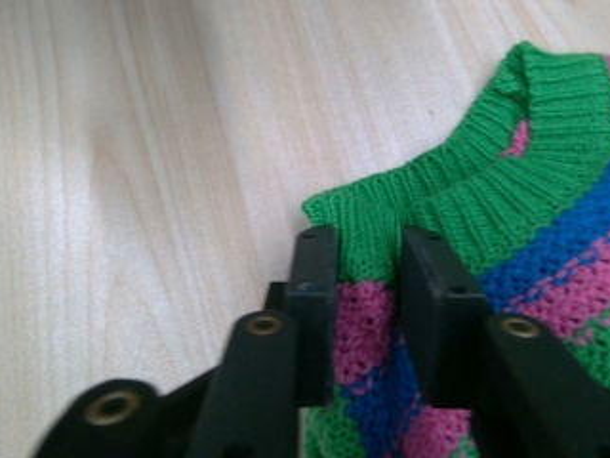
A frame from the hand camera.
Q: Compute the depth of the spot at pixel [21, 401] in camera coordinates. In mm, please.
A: Around 108 mm.
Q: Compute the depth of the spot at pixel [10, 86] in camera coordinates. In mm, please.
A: Around 133 mm.
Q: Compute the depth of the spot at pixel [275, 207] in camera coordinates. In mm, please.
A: Around 122 mm.
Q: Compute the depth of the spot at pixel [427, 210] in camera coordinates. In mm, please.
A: Around 99 mm.
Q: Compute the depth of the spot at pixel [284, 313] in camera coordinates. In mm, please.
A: Around 70 mm.
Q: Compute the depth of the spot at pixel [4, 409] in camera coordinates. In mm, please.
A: Around 107 mm.
